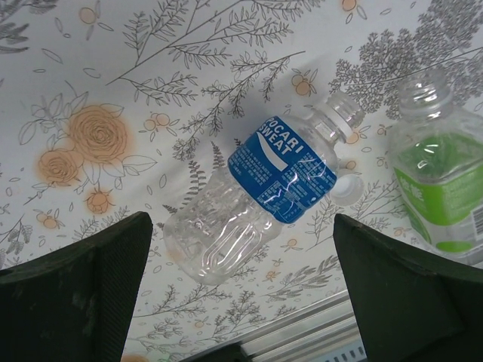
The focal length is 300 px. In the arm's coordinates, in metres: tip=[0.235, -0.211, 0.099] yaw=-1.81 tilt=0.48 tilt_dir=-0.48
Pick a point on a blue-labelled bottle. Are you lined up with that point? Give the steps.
Blue-labelled bottle: at (277, 175)
Spot straight below the gripper: (232, 182)
Gap right in the image ~ 0.026 m
Gap up in the image ~ 0.010 m
Image right, in the arm's axes = (cos(yaw), sin(yaw)) = (cos(-1.81), sin(-1.81)) = (-0.237, -0.972)
Image up, in the arm's axes = (-sin(yaw), cos(yaw)) = (0.972, -0.237)
Move = gap right * image right + gap up * image up = 0.026 * (-0.237, -0.972) + 0.010 * (0.972, -0.237) = (0.004, -0.028) m
Goal = tip + move = (0.235, -0.211) + (0.004, -0.028) = (0.239, -0.239) m
Length of the move = sqrt(0.004**2 + (-0.028)**2) = 0.028 m
Lined up (within 0.02 m)? 0.028 >= 0.02, so no
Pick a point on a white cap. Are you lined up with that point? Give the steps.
White cap: at (348, 190)
Spot straight below the gripper: (232, 182)
Gap right in the image ~ 0.102 m
Gap up in the image ~ -0.030 m
Image right, in the arm's axes = (cos(yaw), sin(yaw)) = (cos(-1.81), sin(-1.81)) = (-0.237, -0.972)
Image up, in the arm's axes = (-sin(yaw), cos(yaw)) = (0.972, -0.237)
Move = gap right * image right + gap up * image up = 0.102 * (-0.237, -0.972) + (-0.030) * (0.972, -0.237) = (-0.053, -0.092) m
Goal = tip + move = (0.235, -0.211) + (-0.053, -0.092) = (0.182, -0.303) m
Length of the move = sqrt((-0.053)**2 + (-0.092)**2) = 0.106 m
Lined up (within 0.02 m)? 0.106 >= 0.02, so no
